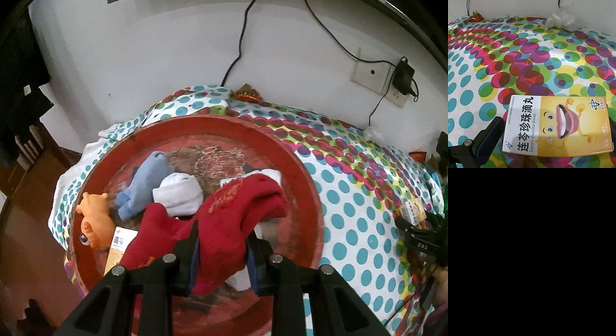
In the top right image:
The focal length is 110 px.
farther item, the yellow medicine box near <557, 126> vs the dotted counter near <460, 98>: dotted counter
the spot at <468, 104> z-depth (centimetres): 13.7
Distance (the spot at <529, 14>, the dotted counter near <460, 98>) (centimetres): 24.9
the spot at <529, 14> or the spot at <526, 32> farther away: spot at <529, 14>
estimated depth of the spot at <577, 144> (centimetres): 6.7
